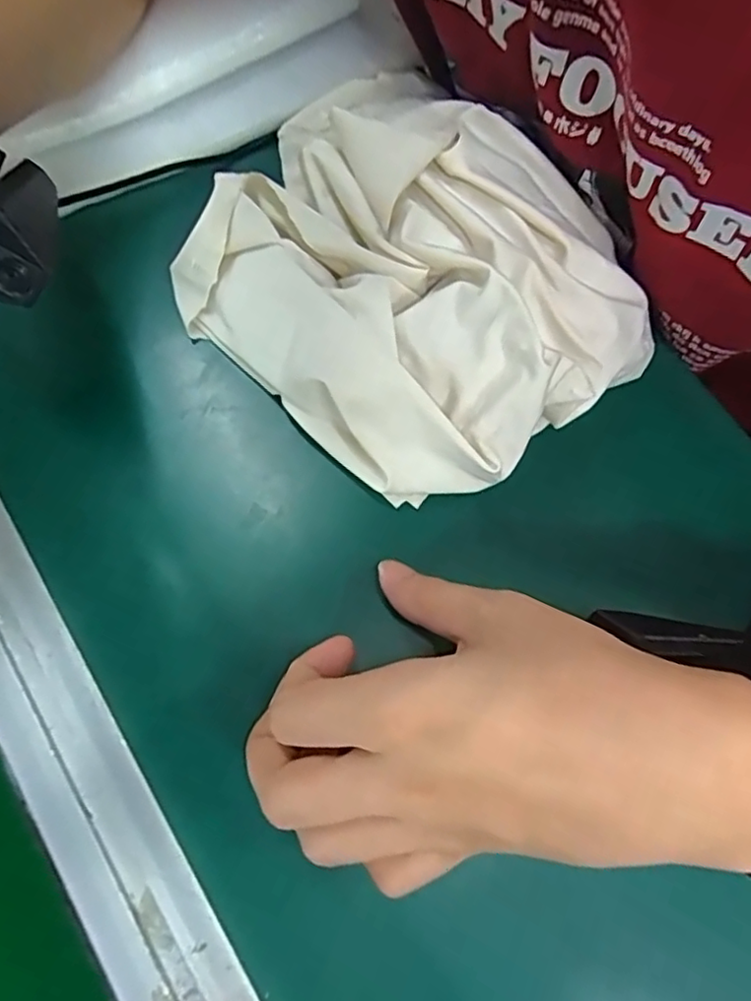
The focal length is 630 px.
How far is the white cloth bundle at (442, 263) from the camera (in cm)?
27.4
